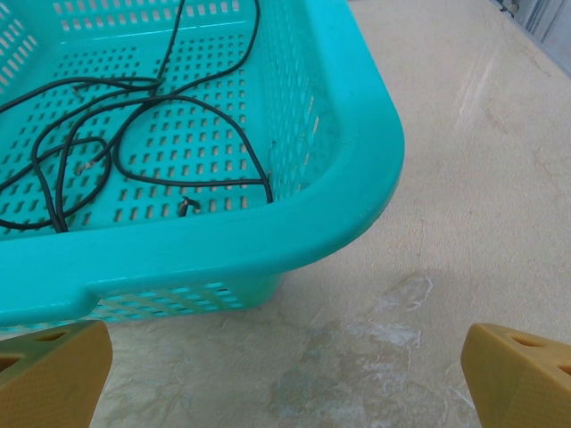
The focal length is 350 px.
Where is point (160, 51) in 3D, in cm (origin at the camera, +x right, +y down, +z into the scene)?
(-11.1, -14.4, 31.3)

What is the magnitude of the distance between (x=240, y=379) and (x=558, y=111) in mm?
261

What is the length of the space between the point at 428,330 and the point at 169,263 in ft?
0.432

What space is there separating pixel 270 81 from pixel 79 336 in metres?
0.188

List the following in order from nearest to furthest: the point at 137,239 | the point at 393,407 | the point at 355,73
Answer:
the point at 137,239 → the point at 355,73 → the point at 393,407

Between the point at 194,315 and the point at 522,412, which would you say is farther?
the point at 194,315

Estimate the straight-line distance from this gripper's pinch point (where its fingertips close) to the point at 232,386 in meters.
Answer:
0.067

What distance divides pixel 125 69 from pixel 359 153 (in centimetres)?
29.4

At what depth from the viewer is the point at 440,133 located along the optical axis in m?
0.228

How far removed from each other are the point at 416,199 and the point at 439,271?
0.148 feet

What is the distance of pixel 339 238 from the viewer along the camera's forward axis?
0.204ft

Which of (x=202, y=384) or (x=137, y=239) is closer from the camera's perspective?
(x=137, y=239)

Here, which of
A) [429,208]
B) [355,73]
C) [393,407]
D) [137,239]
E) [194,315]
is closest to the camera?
[137,239]

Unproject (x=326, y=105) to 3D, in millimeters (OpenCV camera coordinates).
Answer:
(11, -27, 90)

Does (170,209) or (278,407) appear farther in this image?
(170,209)

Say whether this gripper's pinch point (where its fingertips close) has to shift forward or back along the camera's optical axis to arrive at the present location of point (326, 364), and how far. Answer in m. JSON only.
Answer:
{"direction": "forward", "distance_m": 0.053}

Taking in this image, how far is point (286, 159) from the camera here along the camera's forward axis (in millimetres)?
155

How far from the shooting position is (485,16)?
1.047 ft

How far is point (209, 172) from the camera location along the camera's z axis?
0.215m

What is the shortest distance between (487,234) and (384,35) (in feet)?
0.699

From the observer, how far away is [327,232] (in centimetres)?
6.2

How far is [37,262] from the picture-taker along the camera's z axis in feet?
0.198

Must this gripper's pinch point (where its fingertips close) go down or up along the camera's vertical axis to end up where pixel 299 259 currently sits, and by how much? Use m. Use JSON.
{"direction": "up", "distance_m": 0.025}

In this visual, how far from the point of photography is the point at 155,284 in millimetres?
60

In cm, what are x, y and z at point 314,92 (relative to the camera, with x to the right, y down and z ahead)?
(0.9, -3.5, 10.4)

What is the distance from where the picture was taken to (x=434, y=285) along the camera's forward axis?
0.165m

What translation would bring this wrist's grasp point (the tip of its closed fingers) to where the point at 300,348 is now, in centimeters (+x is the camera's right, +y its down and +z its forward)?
(0.7, 2.5, 5.8)
